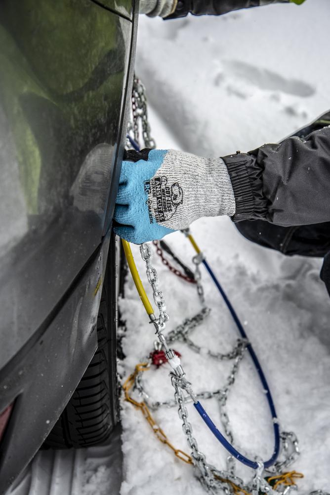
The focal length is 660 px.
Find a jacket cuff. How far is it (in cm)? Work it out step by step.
Position in the image: (246, 187)
Endpoints: (238, 152), (253, 219)
Size in pixels = √((253 − 238)² + (219 − 152)²) = 69 px
Real size ≈ 10.3 cm
Distance from the camera = focal length × real size ÷ size in pixels = 660 × 10.3 ÷ 69 = 98.5 cm
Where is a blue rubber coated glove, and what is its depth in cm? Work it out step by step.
Position in the image: (170, 194)
Endpoints: (114, 211), (228, 176)
Size in pixels = √((228 − 114)² + (211 − 176)²) = 119 px
Real size ≈ 16.7 cm
Distance from the camera = focal length × real size ÷ size in pixels = 660 × 16.7 ÷ 119 = 92.6 cm
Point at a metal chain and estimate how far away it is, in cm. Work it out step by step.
Position in the image: (140, 116)
Endpoints: (134, 74), (144, 146)
Size in pixels = √((144 − 134)² + (146 − 74)²) = 73 px
Real size ≈ 13.1 cm
Distance from the camera = focal length × real size ÷ size in pixels = 660 × 13.1 ÷ 73 = 118.4 cm
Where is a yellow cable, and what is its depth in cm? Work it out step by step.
Position in the image: (136, 277)
Endpoints: (122, 239), (150, 314)
Size in pixels = √((150 − 122)² + (314 − 239)²) = 80 px
Real size ≈ 11.5 cm
Distance from the camera = focal length × real size ÷ size in pixels = 660 × 11.5 ÷ 80 = 94.9 cm
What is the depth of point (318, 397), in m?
1.172
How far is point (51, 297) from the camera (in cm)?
75.2
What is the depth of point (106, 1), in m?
0.807
